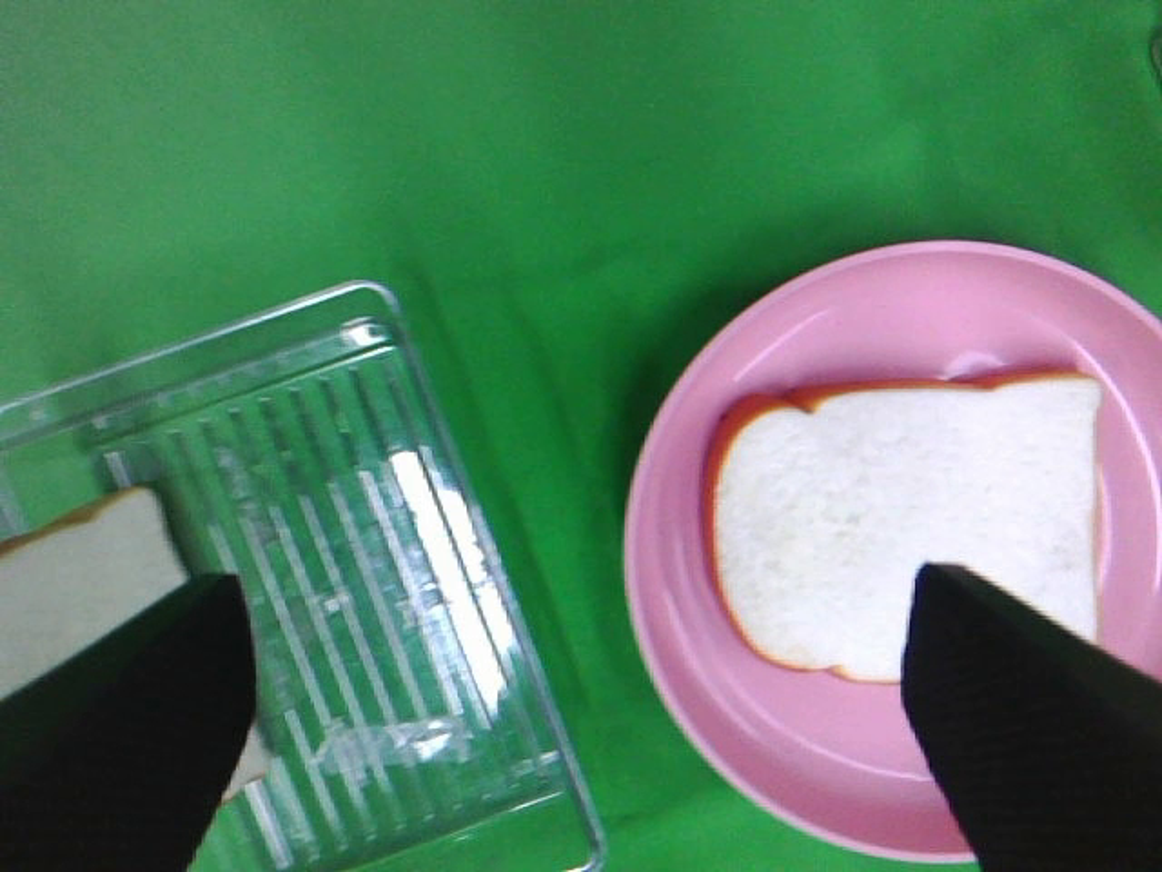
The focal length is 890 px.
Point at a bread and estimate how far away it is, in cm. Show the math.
Pixel: (845, 485)
Edges: (708, 541), (1094, 520)
Span in the image = √((1094 − 708)² + (541 − 520)²) = 387 px
Physical span ≈ 13.3 cm
Distance from the camera = focal length × physical span / span in the image = 890 × 13.3 / 387 = 30.6 cm
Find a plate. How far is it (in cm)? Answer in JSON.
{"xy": [821, 745], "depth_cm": 32.1}
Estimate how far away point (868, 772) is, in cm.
32.1
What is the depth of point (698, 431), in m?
0.310
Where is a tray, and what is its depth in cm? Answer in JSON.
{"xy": [284, 431], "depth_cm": 31.8}
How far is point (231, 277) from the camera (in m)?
0.313
